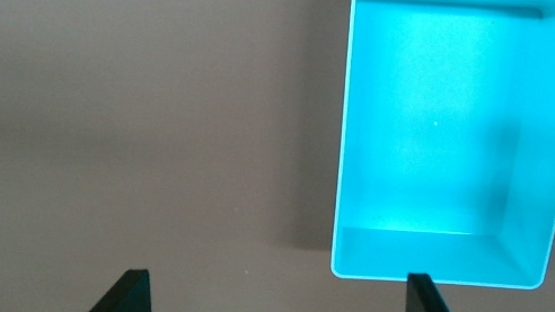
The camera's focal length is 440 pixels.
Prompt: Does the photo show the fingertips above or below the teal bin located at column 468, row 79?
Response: below

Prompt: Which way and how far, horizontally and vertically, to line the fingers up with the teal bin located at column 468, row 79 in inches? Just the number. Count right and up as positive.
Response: [8.1, 2.8]

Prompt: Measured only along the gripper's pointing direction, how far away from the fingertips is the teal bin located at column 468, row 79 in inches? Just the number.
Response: 14.8

